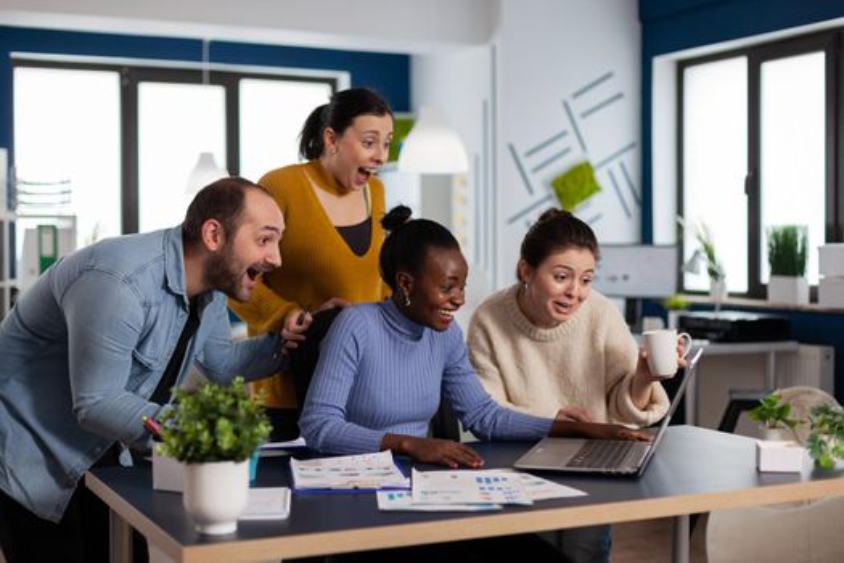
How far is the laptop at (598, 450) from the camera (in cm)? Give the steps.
Opposite edges: (514, 465), (703, 354)
Physical span: about 42.6 cm
Span in the image = sqrt((703 - 514)^2 + (465 - 354)^2) = 219 px
Focal length: about 1240 px
Distance from the camera = focal length * physical span / span in the image = 1240 * 42.6 / 219 = 241.2 cm
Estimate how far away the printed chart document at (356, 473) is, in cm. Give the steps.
Opposite edges: (293, 484), (408, 478)
Physical span: about 21.0 cm
Span in the image = sqrt((408 - 293)^2 + (484 - 478)^2) = 115 px
Distance from the camera = focal length * physical span / span in the image = 1240 * 21.0 / 115 = 226.4 cm
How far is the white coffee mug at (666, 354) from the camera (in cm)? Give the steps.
Opposite edges: (665, 328), (665, 379)
Physical span: about 10.5 cm
Span in the image = 379 - 328 = 51 px
Distance from the camera = focal length * physical span / span in the image = 1240 * 10.5 / 51 = 255.3 cm
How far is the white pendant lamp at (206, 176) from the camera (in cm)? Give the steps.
Opposite edges: (186, 193), (226, 169)
Physical span: about 25.1 cm
Span in the image = sqrt((226 - 186)^2 + (193 - 169)^2) = 47 px
Distance from the camera = focal length * physical span / span in the image = 1240 * 25.1 / 47 = 662.2 cm
